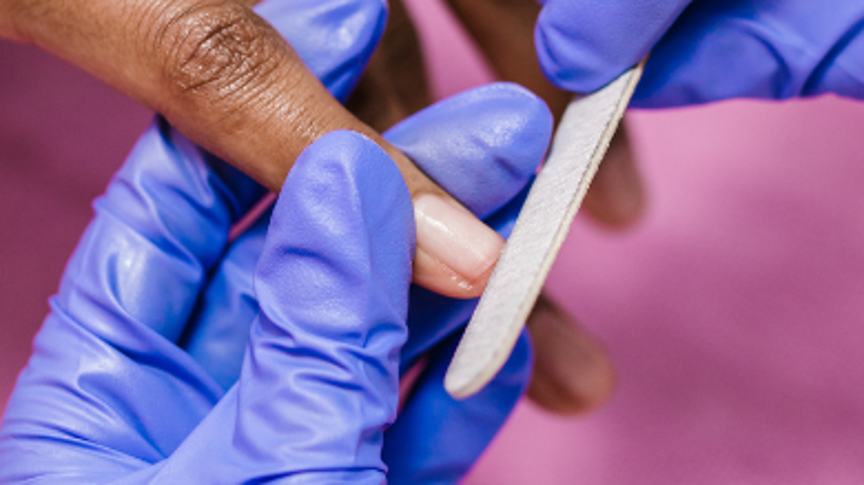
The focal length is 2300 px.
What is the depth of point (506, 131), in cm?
39.6
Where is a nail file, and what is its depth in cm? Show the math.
Location: (541, 233)
Edge pixels: (457, 397), (632, 67)
Size in pixels = √((632 - 457)² + (397 - 67)²) = 374 px
Real size ≈ 6.3 cm
Distance from the camera = focal length × real size / size in pixels = 2300 × 6.3 / 374 = 38.7 cm
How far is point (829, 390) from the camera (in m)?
0.490
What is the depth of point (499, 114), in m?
0.398
